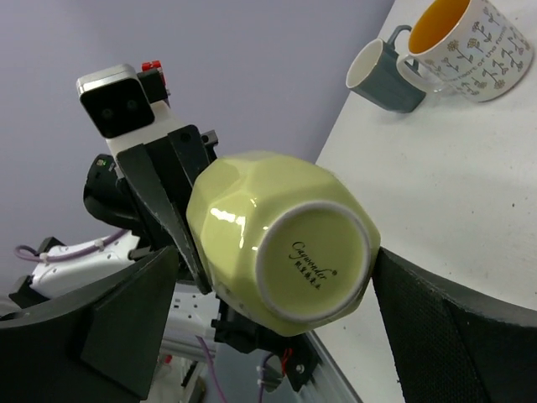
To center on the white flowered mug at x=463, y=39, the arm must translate right.
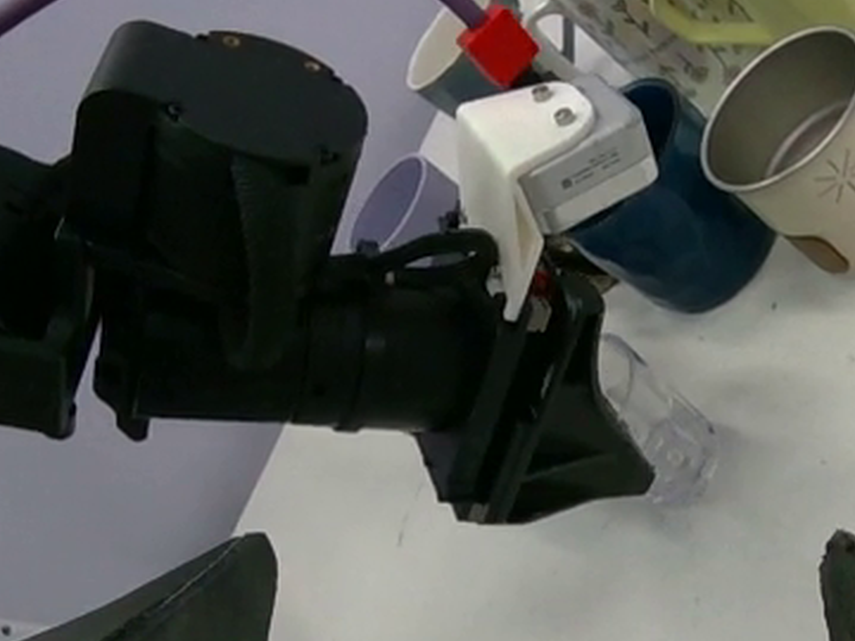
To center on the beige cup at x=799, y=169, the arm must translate right.
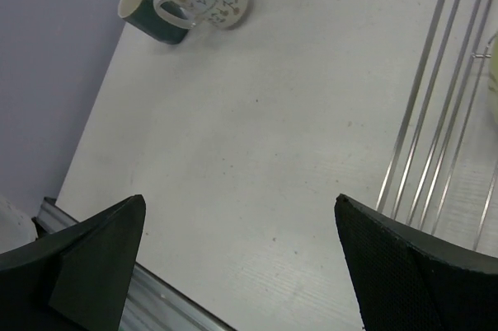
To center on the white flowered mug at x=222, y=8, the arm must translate left.
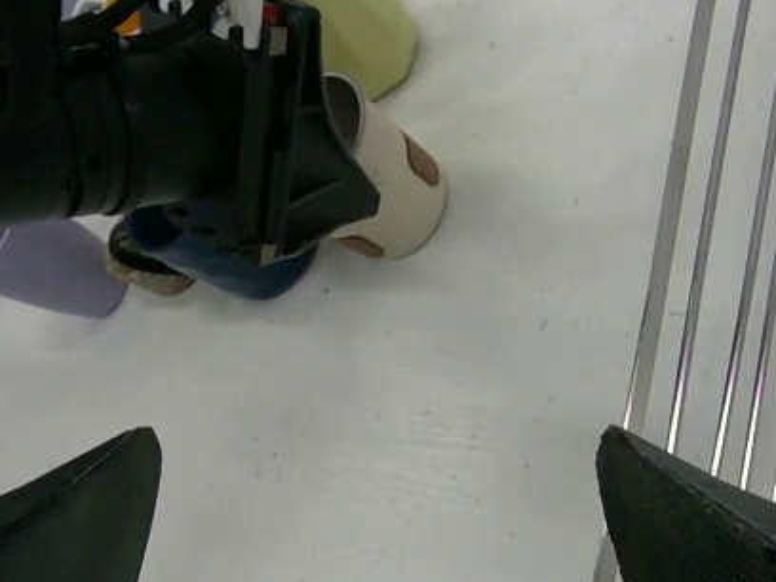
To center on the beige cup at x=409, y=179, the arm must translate right.
